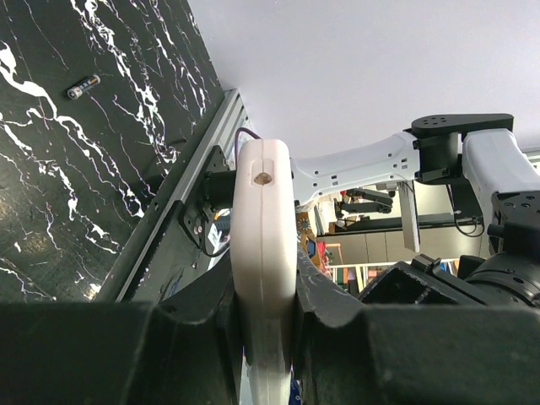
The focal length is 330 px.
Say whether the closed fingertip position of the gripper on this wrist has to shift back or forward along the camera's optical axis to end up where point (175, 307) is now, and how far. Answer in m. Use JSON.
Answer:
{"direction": "back", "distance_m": 0.075}

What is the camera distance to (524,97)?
2.224ft

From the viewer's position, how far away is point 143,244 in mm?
403

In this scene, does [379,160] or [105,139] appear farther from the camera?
[379,160]

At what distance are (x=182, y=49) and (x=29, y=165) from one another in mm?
352

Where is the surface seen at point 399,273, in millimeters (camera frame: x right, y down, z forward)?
(72, 38, 185)

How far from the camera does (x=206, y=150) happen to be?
1.882 ft

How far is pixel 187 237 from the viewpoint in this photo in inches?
19.26

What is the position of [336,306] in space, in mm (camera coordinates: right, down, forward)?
(15, 24, 76)

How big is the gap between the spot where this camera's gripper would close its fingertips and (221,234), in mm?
456

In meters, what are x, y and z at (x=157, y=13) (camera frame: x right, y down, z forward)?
(-0.168, -0.283, 0.480)

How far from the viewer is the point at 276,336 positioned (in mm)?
90

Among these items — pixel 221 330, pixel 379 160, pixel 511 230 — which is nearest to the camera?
pixel 221 330

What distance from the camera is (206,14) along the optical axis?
2.109 ft

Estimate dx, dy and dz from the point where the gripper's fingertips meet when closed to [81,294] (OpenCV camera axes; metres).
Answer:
(-0.178, 0.064, 0.159)

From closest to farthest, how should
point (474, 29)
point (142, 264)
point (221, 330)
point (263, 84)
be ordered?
point (221, 330)
point (142, 264)
point (474, 29)
point (263, 84)

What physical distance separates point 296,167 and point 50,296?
1.092 ft

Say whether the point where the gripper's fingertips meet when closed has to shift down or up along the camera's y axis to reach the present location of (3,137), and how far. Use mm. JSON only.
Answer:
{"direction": "up", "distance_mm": 73}

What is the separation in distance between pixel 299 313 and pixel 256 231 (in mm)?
22

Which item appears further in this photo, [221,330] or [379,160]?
[379,160]

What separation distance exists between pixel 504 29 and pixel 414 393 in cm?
78.3

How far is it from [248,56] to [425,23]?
350mm

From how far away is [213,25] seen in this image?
66.0cm

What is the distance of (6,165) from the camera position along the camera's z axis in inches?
10.08

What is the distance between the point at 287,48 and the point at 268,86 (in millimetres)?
95

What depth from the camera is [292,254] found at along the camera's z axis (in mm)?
80

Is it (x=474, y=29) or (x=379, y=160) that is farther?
(x=474, y=29)
